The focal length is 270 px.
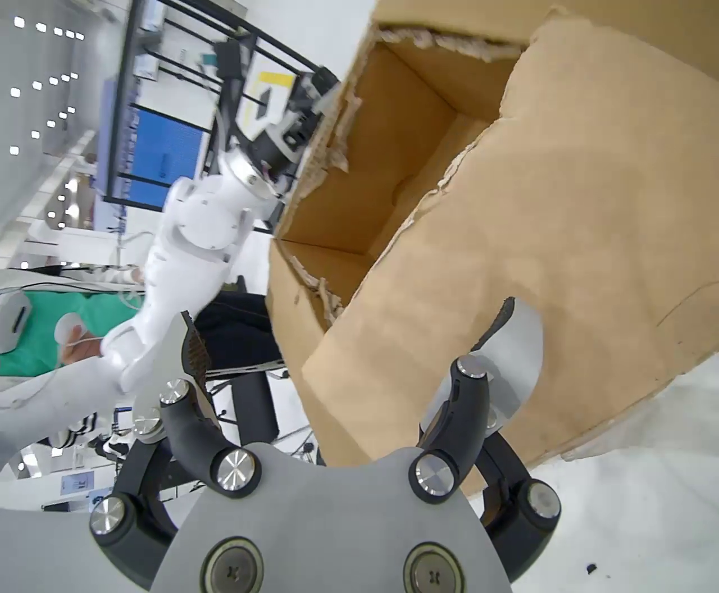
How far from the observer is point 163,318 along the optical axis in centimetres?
40.1

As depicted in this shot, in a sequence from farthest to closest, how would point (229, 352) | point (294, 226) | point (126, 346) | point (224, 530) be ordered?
point (229, 352) > point (126, 346) > point (294, 226) > point (224, 530)

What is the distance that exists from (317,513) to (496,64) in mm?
226

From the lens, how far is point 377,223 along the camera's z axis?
0.381 meters

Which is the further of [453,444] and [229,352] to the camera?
[229,352]

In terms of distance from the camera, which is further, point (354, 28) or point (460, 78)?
point (354, 28)

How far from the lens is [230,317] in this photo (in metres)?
0.881

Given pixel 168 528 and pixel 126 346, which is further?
pixel 126 346

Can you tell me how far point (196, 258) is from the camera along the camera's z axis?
364 mm

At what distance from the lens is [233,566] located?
0.148 feet

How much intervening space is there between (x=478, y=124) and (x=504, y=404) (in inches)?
12.57

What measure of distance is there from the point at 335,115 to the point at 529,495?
301 mm

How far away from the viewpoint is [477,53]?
0.147m

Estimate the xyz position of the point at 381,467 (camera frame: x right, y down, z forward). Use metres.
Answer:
(0.008, 0.039, 0.059)

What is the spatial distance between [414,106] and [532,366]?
0.978 feet

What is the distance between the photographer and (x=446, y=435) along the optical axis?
0.216ft

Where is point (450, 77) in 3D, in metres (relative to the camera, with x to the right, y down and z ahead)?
(0.089, -0.176, 0.212)

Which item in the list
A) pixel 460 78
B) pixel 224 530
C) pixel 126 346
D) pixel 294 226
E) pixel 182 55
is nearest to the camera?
pixel 224 530

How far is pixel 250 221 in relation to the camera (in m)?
0.376

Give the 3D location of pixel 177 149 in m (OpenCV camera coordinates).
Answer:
(-1.669, -1.429, 2.702)

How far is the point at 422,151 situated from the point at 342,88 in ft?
0.416

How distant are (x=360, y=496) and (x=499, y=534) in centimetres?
3.8

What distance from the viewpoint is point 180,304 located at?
0.392 m
